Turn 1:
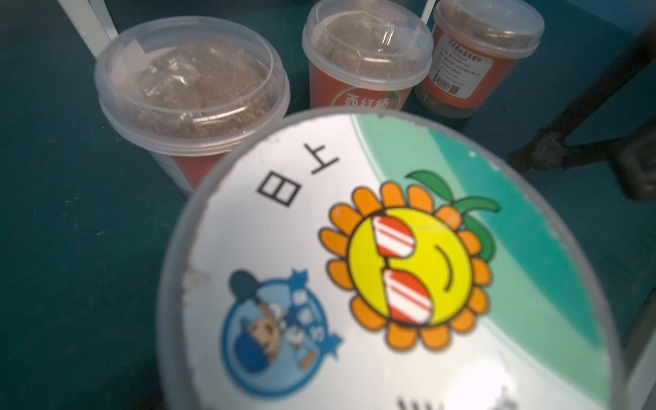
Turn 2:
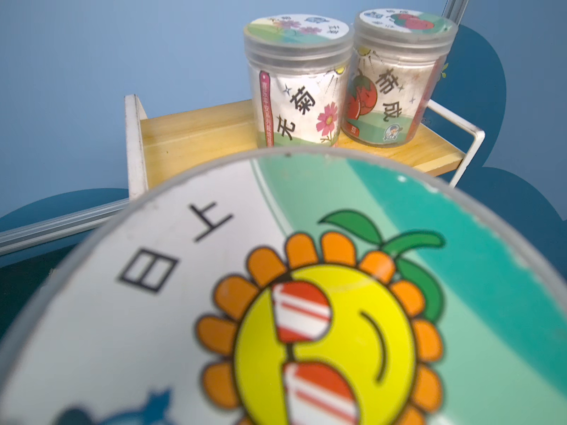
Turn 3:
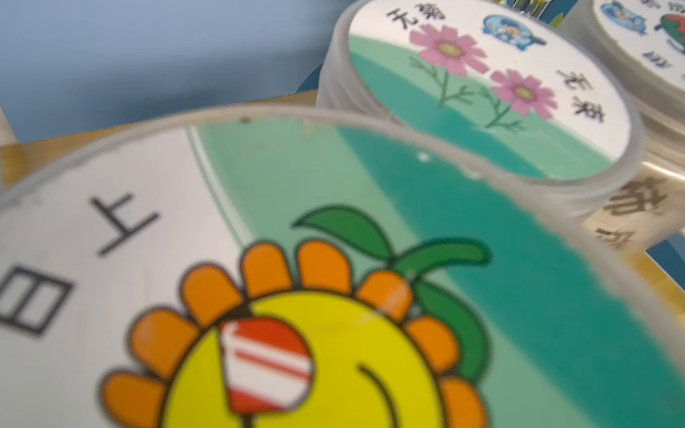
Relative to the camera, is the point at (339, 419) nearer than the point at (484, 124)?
Yes.
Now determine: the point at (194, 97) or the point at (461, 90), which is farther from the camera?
The point at (194, 97).
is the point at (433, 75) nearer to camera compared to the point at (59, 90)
Yes.
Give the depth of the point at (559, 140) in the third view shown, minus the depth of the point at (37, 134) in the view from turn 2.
-13.2 in.
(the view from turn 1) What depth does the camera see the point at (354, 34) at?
5.3 in.
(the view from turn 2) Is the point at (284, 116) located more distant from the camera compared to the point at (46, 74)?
No.
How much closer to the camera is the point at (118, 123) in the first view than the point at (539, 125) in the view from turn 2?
15.9 in.
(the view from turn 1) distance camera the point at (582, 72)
10.8 in.
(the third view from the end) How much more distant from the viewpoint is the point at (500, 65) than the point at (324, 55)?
1.5 in.
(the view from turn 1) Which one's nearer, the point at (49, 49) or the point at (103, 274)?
The point at (103, 274).
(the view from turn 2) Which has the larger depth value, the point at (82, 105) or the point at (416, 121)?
The point at (82, 105).
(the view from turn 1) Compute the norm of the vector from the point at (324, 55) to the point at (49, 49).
9.1 in.
